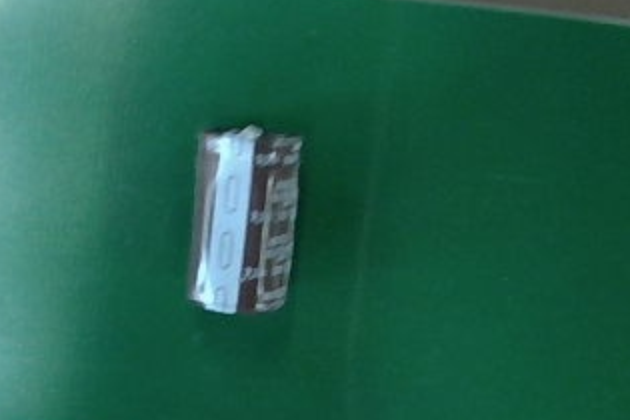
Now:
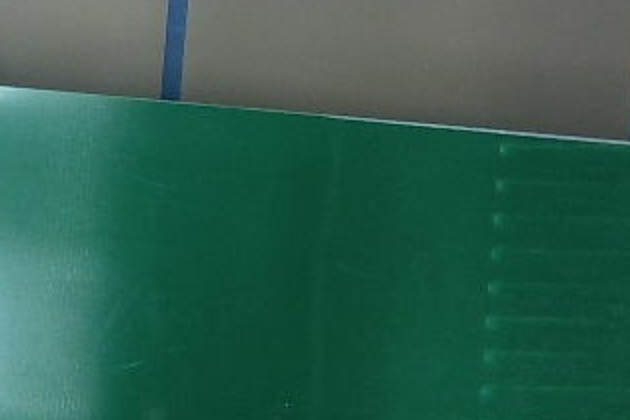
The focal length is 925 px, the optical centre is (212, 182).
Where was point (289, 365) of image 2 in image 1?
[468, 350]
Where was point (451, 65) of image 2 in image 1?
out of view
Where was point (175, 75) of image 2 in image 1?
out of view
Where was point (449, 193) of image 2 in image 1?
out of view
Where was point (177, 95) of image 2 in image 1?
out of view
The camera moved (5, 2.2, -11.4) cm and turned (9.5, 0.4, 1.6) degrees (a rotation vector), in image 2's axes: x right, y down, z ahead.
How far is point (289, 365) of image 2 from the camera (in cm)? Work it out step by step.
Match in image 1: (468, 350)
Lens distortion: small
With the camera's turn undone = (468, 350) rotated by (-9.5, -0.4, -1.6) degrees = (479, 507)
Parallax in x = 479 - 289 = 190 px
Pixels from centre = 479 - 212 = 267 px
Depth = (focal length * move right - pixels from centre * move ahead) / parallax = (925 * 5 - 267 * (-11.4)) / 190 = (4625 - (-3043.8)) / 190 = 7668.8 / 190 = 40.4 cm
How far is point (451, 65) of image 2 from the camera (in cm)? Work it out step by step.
Match in image 1: out of view, so can't triangulate
Depth ≈ 47.4 cm
